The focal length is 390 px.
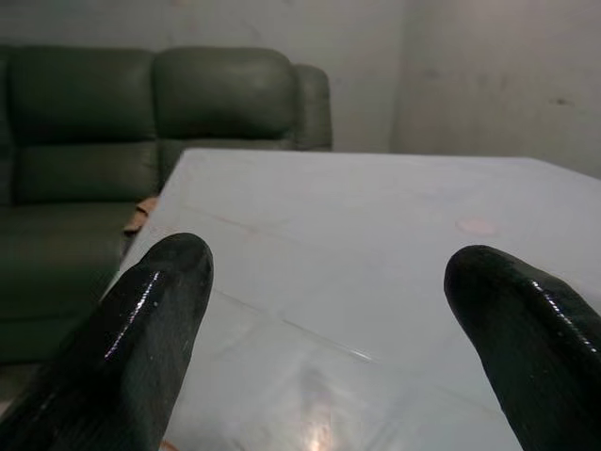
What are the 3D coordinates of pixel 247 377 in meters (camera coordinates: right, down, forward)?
(-0.033, 0.093, 0.235)

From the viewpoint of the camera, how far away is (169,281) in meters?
0.07

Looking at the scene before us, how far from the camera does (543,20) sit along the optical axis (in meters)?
0.97

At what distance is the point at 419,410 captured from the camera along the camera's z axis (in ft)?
0.71

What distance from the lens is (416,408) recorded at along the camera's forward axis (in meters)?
0.22

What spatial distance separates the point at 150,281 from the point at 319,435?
16.7 centimetres

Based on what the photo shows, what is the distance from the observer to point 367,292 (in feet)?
1.07

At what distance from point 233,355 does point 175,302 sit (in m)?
0.19

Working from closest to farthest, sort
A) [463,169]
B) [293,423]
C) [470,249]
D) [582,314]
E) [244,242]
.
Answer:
[582,314]
[470,249]
[293,423]
[244,242]
[463,169]

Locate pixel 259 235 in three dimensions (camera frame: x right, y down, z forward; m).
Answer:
(-0.045, 0.012, 0.422)

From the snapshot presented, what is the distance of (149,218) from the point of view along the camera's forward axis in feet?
1.49

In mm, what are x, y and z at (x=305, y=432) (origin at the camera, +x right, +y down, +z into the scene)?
(3, 110, 202)

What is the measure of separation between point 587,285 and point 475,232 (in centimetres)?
12.7

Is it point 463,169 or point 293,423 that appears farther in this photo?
point 463,169

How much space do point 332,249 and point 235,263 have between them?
0.10 m

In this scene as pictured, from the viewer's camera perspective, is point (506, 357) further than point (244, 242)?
No

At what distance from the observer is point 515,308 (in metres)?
0.07

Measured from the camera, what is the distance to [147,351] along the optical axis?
6.4 centimetres

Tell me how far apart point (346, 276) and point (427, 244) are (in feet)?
0.40

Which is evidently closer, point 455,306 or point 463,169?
point 455,306

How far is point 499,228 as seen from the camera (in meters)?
0.47

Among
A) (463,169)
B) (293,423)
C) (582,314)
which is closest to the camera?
(582,314)

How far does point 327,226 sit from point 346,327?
0.19m
